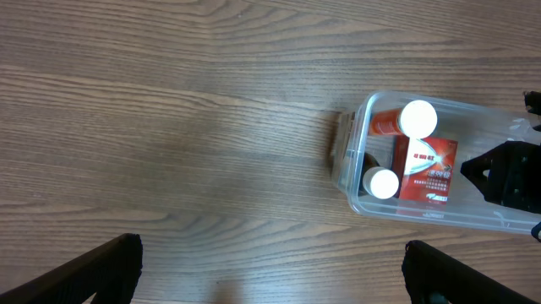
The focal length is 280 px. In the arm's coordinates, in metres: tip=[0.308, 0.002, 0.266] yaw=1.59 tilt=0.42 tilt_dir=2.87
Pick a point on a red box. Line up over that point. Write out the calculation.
Red box: pixel (423, 160)
Spot straight below the gripper: (244, 166)
Error right in the picture ≈ 0.230 m
Error up in the picture ≈ 0.013 m
Picture right, in the arm's axes = (cos(yaw), sin(yaw)) = (cos(1.59), sin(1.59)) = (-0.019, 1.000)
Picture up, in the arm's axes = (-sin(yaw), cos(yaw)) = (-1.000, -0.019)
Move = error right · picture right + error up · picture up = 0.230 · (-0.019, 1.000) + 0.013 · (-1.000, -0.019) = (-0.017, 0.230) m
New position = tip + move = (0.308, 0.002) + (-0.017, 0.230) = (0.291, 0.232) m
Length of the move = √((-0.017)² + 0.230²) = 0.231 m
Already lined up (within 0.02 m)? 0.231 ≥ 0.02, so no
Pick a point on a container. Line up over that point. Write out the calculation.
Container: pixel (478, 126)
Spot straight below the gripper: (244, 166)
Error right in the picture ≈ 0.343 m
Error up in the picture ≈ 0.060 m
Picture right, in the arm's axes = (cos(yaw), sin(yaw)) = (cos(1.59), sin(1.59)) = (-0.019, 1.000)
Picture up, in the arm's axes = (-sin(yaw), cos(yaw)) = (-1.000, -0.019)
Move = error right · picture right + error up · picture up = 0.343 · (-0.019, 1.000) + 0.060 · (-1.000, -0.019) = (-0.067, 0.342) m
New position = tip + move = (0.308, 0.002) + (-0.067, 0.342) = (0.241, 0.344) m
Length of the move = √((-0.067)² + 0.342²) = 0.349 m
Already lined up (within 0.02 m)? 0.349 ≥ 0.02, so no
